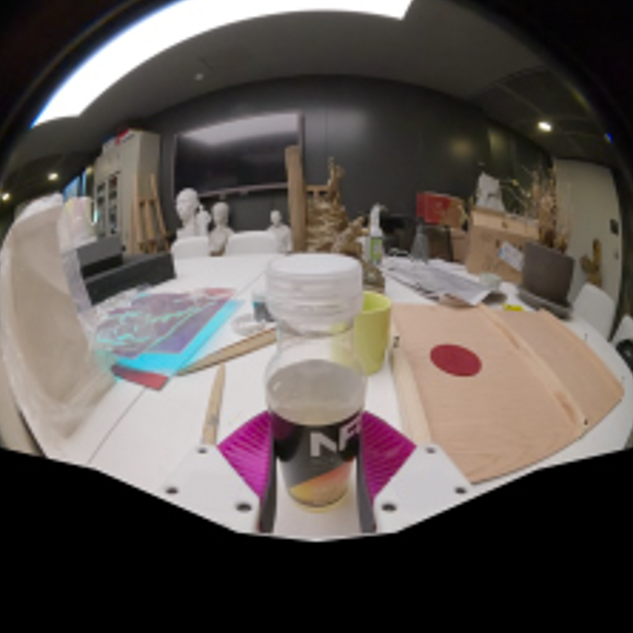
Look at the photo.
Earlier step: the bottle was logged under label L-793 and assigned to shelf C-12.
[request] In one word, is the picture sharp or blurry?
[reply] Blurry
[request] Is the worktop near (497, 426) less than 0.35 metres away from where the picture was taken? Return a boolean.
[reply] true
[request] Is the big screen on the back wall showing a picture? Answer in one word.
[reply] No
[request] Please compute the straight-line distance between the point at (297, 337) and the point at (300, 315). (in m)
[reply] roughly 0.01 metres
[request] Checking: how far is the pale bust near (192, 218) from my camera right now in m?
[reply] roughly 2.22 metres
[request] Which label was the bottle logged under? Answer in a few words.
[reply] Label L-793
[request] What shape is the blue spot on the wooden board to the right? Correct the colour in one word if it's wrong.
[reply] Red
[request] Need depth of the point at (392, 143) from the camera. (in m)
[reply] roughly 2.08 metres
